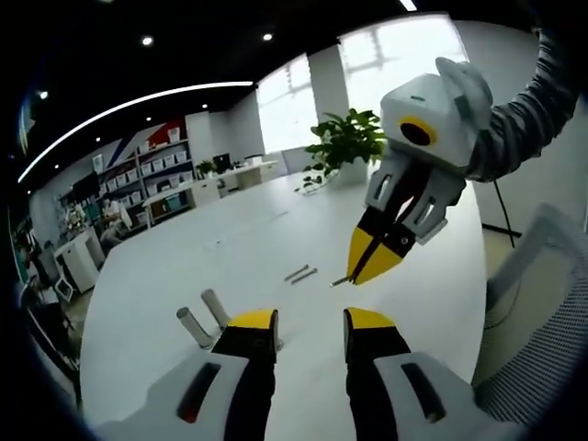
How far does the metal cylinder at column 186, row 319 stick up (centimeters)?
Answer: It stands 6.4 centimetres high.
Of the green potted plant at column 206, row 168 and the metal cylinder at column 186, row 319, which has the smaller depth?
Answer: The metal cylinder is the nearer one.
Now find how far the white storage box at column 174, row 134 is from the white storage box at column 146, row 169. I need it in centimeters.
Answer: Somewhere around 112.3 centimetres.
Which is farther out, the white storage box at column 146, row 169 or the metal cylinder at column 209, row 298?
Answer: I think the white storage box.
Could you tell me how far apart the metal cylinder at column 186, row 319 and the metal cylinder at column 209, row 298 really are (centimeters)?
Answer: Best guess: 4.2 centimetres.
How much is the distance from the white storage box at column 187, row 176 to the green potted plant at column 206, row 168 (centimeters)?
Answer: Roughly 157.5 centimetres in a straight line.
